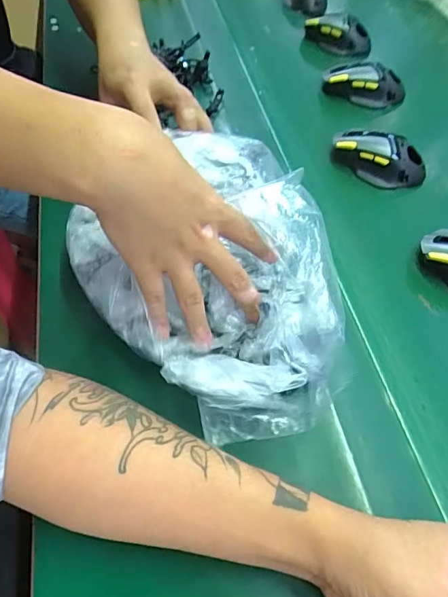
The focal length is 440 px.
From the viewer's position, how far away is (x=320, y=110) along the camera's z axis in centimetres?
63.8

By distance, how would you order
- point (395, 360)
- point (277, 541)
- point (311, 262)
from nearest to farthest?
point (277, 541) → point (311, 262) → point (395, 360)

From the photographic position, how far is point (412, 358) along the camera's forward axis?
1.327 ft

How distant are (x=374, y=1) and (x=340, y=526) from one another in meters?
0.87

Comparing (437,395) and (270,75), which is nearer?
(437,395)

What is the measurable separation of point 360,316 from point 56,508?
307 millimetres

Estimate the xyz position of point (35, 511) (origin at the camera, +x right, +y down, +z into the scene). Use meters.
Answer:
(-0.133, 0.150, 0.308)

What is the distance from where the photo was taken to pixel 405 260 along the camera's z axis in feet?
1.53

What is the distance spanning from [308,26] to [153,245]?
56.1 cm

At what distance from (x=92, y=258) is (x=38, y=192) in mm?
130

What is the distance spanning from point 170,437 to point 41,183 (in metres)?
0.19

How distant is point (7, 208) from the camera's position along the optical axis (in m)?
0.75

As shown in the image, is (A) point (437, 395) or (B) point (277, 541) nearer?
(B) point (277, 541)

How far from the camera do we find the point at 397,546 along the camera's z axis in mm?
250

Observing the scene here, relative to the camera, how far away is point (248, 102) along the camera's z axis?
586 millimetres

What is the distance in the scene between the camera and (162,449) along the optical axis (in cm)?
29.8

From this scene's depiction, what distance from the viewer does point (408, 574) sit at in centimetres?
23.5

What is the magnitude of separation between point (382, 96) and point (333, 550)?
56.3cm

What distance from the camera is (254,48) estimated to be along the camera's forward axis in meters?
0.68

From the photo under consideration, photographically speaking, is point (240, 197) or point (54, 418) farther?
point (240, 197)

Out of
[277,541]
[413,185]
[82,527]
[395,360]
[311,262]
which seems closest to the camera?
[277,541]

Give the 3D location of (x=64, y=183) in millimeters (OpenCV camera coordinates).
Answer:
(-95, -69, 264)

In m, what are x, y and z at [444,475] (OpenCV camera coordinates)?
(0.177, 0.142, 0.352)
